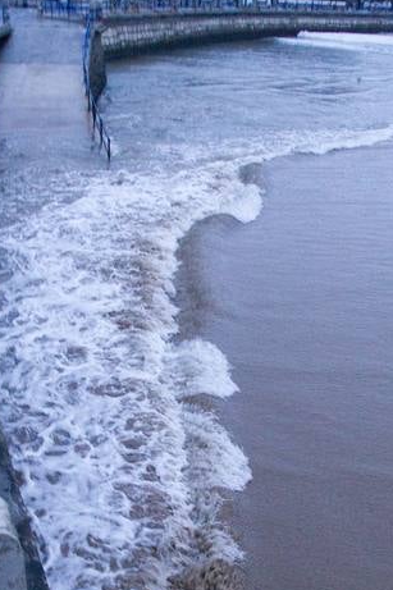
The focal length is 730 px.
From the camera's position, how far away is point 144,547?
4.28 metres

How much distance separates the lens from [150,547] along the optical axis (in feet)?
14.1

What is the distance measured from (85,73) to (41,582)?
1923cm

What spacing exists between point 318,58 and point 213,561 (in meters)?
47.4

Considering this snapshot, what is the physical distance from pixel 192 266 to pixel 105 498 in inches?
189

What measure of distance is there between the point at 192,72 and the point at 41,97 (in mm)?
17260

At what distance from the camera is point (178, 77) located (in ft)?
108

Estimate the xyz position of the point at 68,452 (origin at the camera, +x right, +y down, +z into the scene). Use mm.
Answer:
(-929, 1138, 5200)

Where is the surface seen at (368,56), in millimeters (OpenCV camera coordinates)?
(11554, -15801, 52686)

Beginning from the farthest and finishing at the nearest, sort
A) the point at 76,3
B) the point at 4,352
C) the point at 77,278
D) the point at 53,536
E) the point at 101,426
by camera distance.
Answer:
1. the point at 76,3
2. the point at 77,278
3. the point at 4,352
4. the point at 101,426
5. the point at 53,536

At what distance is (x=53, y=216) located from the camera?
10.7m

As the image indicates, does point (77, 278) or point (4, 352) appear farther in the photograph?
point (77, 278)

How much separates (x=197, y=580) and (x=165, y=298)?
435 centimetres

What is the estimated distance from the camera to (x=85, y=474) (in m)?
4.94

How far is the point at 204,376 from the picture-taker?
21.0 feet

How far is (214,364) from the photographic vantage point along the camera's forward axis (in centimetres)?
666

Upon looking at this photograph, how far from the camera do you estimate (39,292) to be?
8.00m

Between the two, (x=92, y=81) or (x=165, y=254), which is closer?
(x=165, y=254)

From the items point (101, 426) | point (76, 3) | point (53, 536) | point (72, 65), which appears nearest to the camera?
point (53, 536)

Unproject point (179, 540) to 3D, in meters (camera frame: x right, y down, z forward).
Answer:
(-0.10, 1.52, 4.38)

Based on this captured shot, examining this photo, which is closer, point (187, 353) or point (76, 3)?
point (187, 353)

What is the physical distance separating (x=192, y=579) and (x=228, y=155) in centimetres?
1291

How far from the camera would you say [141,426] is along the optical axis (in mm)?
5554
